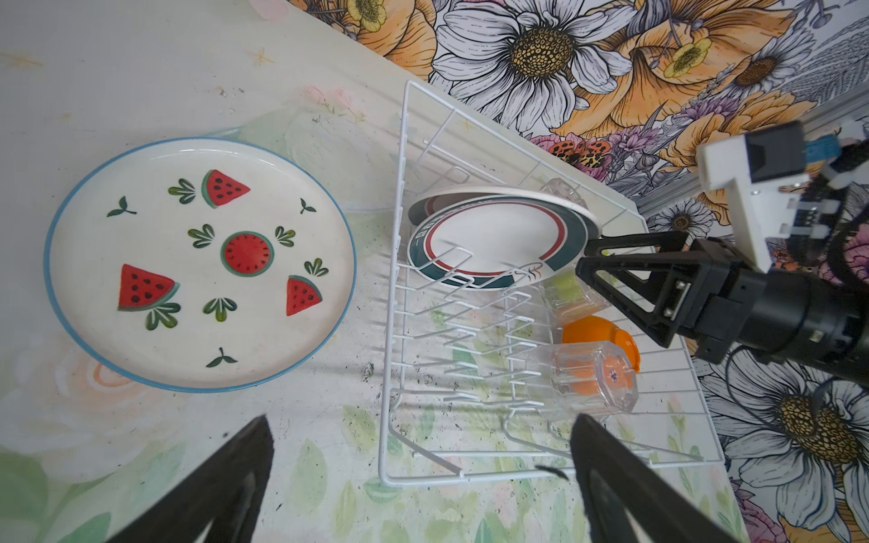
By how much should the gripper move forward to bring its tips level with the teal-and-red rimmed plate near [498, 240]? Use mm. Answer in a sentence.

The approach depth from the fingertips to the teal-and-red rimmed plate near [498, 240] is about 227 millimeters.

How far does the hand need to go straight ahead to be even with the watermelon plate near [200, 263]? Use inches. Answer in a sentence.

The along-axis distance from the fingertips to the watermelon plate near [200, 263] works out to 6.3 inches.

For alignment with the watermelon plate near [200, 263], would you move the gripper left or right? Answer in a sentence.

The lateral correction needed for the watermelon plate near [200, 263] is to the left.

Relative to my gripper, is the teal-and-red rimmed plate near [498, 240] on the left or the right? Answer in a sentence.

To line up with the teal-and-red rimmed plate near [498, 240], the gripper must shift right.

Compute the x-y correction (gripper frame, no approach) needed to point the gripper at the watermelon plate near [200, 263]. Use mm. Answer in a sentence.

The in-plane displacement from the gripper axis to the watermelon plate near [200, 263] amounts to 177 millimeters to the left and 24 millimeters down.

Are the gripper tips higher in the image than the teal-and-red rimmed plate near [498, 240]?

No.

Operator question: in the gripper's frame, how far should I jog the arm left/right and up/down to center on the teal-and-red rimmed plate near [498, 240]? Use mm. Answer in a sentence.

In the gripper's own frame, pointing the fingers straight at the teal-and-red rimmed plate near [498, 240] calls for a shift of 81 millimeters to the right and 35 millimeters down.

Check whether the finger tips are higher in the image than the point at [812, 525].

Yes.

